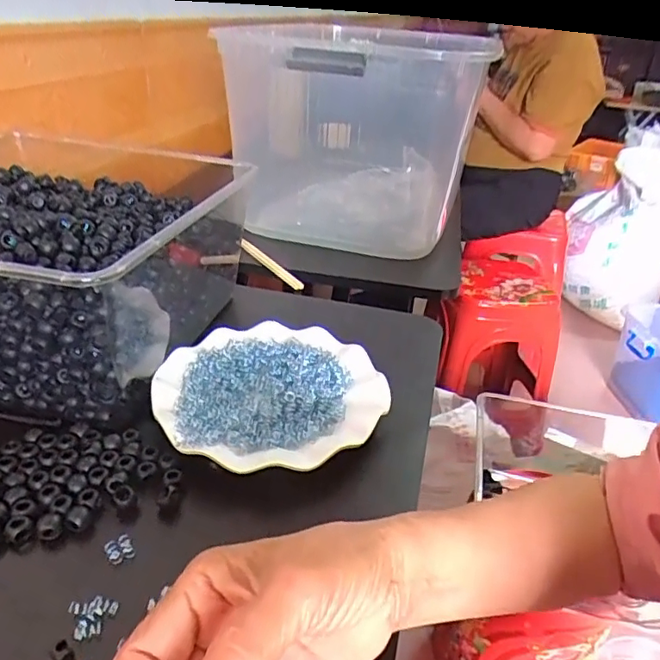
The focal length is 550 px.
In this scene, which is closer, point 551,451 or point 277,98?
point 277,98

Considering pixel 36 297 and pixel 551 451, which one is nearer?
pixel 36 297

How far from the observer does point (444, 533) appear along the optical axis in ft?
0.88

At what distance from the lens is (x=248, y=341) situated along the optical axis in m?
0.50

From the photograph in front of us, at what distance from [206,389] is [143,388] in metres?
0.05

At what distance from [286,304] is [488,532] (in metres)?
0.40

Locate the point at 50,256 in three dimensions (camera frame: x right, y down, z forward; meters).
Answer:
(-0.208, -0.055, 0.407)

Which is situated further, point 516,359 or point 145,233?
point 516,359

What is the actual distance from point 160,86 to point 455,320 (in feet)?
2.61

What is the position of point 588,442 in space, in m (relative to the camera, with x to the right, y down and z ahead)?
(0.488, 0.212, 1.028)

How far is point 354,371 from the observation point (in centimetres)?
48.0

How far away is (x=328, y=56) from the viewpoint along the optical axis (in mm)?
614

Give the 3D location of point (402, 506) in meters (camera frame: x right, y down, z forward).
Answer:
(0.056, 0.136, 0.422)

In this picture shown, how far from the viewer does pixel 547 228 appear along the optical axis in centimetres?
166.5

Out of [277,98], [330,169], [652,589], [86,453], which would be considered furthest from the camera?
[330,169]

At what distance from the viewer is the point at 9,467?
0.38m

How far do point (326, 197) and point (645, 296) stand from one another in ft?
6.21

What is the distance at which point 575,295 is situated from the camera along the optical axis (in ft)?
7.07

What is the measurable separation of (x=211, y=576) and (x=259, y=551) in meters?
0.02

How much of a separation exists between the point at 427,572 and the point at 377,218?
629 mm

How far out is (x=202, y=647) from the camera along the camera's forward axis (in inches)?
8.39

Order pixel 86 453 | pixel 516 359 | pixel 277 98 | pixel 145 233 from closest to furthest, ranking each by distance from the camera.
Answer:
pixel 86 453, pixel 145 233, pixel 277 98, pixel 516 359

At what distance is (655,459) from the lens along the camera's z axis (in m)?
0.32
